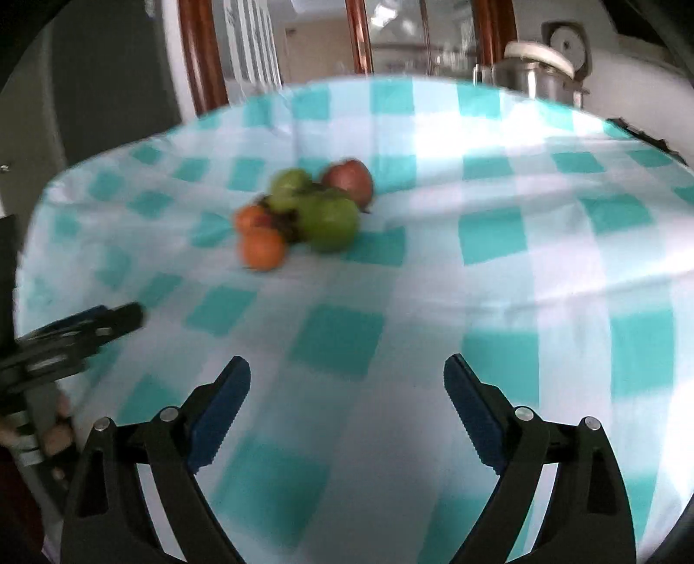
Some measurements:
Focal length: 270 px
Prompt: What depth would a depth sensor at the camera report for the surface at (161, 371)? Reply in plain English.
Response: It's 20.2 centimetres away.

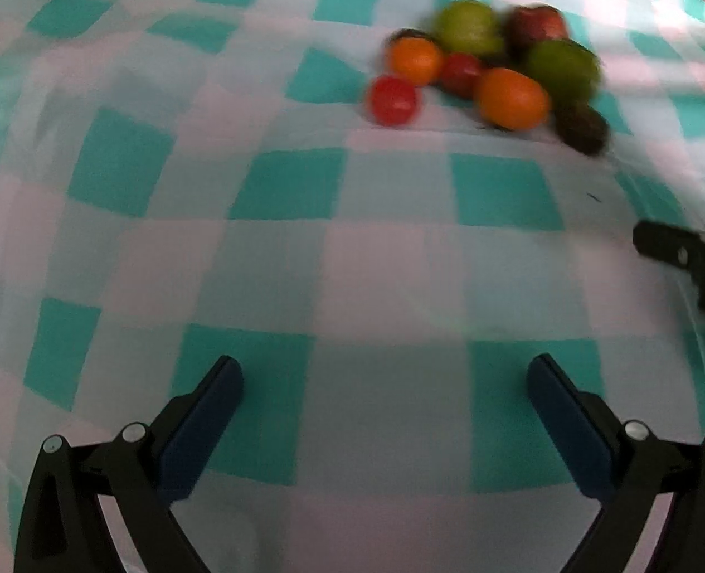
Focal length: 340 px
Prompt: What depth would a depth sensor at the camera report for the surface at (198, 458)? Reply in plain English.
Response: It's 7.8 centimetres away.

